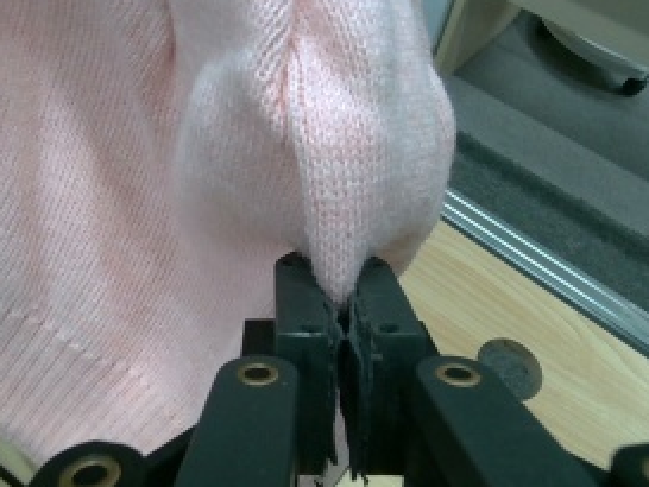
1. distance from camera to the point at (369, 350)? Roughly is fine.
8 cm
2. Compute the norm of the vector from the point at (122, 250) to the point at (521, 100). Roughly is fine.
159 cm
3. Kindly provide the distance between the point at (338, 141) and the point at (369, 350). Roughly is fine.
4 cm
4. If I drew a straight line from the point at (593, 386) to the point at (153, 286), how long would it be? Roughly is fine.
36 cm
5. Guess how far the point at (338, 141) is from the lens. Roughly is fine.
9 cm
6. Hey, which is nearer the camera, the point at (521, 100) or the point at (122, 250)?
the point at (122, 250)
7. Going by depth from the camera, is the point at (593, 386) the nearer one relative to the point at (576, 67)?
yes
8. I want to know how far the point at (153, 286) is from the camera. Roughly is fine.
16 cm
